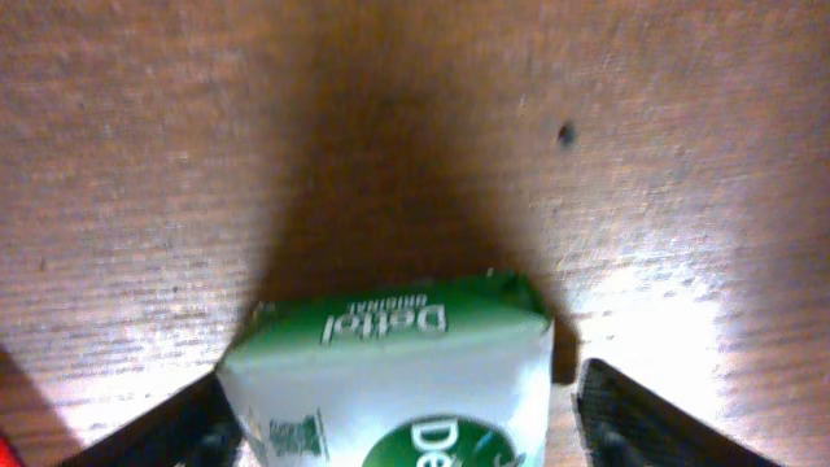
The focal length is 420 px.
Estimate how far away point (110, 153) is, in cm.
8.0
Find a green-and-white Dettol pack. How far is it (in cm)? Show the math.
Position in the image: (387, 378)
Edge pixels: (218, 369), (550, 369)
Apparent span = 550 - 218 = 332 px
Physical span ≈ 5.3 cm
Distance from the camera = focal length × physical span / apparent span = 420 × 5.3 / 332 = 6.7 cm
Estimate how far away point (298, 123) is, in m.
0.079
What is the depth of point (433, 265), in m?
0.089
